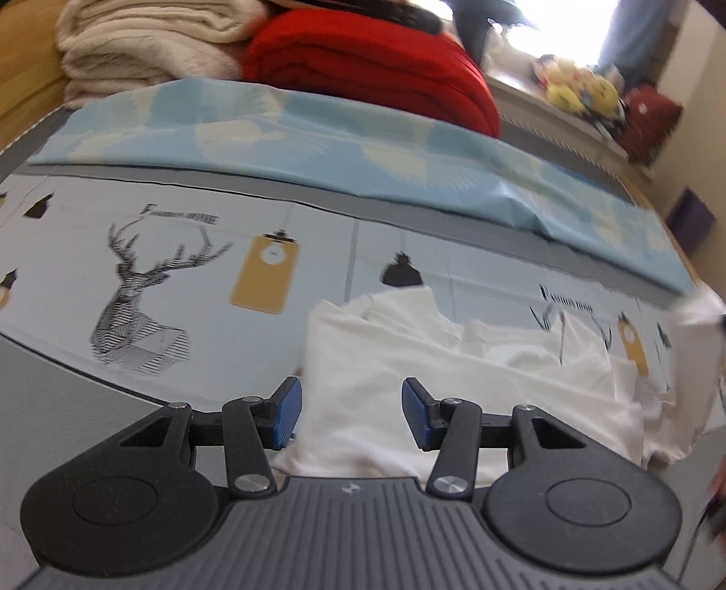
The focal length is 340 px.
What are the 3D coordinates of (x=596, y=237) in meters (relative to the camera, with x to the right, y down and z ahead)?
(0.556, -0.152, 0.617)

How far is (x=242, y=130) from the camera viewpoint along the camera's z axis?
1.724 ft

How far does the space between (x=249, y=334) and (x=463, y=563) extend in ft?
1.05

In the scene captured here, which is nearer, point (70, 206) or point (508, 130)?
point (70, 206)

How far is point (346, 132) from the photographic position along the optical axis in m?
0.59

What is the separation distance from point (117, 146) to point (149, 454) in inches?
25.88

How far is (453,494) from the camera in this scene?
5.7cm

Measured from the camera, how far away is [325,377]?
32.2 centimetres

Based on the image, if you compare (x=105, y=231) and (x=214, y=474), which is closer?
(x=214, y=474)

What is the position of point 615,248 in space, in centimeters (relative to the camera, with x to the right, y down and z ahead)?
(61.8, -13.1, 61.3)

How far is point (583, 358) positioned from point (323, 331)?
36.2 cm

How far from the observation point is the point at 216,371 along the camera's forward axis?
302mm

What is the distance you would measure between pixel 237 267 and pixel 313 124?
0.37m

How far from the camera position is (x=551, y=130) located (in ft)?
3.28

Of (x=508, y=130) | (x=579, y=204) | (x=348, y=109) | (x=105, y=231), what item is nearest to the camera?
(x=105, y=231)

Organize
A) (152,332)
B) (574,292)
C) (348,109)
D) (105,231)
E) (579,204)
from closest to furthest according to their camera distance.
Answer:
1. (152,332)
2. (105,231)
3. (574,292)
4. (348,109)
5. (579,204)

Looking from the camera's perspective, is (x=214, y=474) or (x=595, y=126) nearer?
(x=214, y=474)

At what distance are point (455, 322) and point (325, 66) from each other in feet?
1.73

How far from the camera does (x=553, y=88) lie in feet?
2.97

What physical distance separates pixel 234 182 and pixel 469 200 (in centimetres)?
39.4

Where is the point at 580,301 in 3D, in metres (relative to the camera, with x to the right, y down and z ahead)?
(0.386, -0.004, 0.484)

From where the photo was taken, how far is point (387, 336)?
1.198 feet

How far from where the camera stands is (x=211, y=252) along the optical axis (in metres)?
0.39
